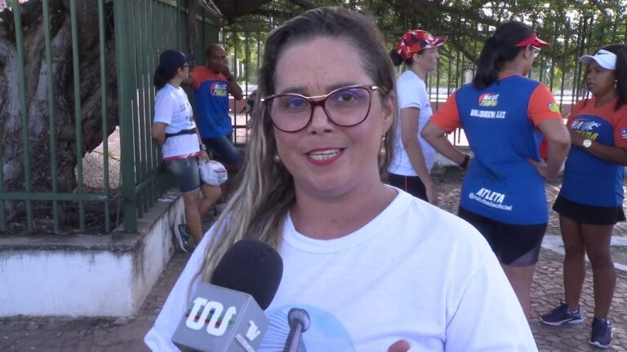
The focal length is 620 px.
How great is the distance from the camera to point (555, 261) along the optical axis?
18.9 ft

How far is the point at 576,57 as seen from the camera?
927cm

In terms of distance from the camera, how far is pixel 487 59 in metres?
3.41

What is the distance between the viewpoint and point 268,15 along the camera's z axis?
9234 mm

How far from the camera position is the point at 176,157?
17.5 feet

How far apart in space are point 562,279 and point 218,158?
425cm

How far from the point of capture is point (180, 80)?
5.33 metres

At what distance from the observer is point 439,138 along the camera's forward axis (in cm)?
381

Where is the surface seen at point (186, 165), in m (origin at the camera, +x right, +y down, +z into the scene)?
(-1.12, -0.09, 5.41)

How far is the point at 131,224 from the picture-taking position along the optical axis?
14.6 feet

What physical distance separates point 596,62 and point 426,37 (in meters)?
1.16

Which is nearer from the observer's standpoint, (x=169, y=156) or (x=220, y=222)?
(x=220, y=222)

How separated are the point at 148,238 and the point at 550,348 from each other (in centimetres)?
295

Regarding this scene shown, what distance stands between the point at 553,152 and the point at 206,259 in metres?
2.34

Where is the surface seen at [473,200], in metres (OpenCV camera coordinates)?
(0.91, 0.14, 3.51)

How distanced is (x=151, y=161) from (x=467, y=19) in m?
5.53

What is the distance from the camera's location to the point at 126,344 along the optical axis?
3934 millimetres

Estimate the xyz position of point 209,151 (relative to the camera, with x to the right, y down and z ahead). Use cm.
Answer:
(-133, -32, 788)

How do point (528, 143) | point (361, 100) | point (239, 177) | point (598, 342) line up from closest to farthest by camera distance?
point (361, 100)
point (239, 177)
point (528, 143)
point (598, 342)

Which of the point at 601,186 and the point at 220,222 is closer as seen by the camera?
the point at 220,222

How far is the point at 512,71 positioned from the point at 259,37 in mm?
5893

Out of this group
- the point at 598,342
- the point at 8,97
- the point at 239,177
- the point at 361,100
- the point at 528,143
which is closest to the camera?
the point at 361,100

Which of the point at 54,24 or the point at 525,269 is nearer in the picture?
the point at 525,269
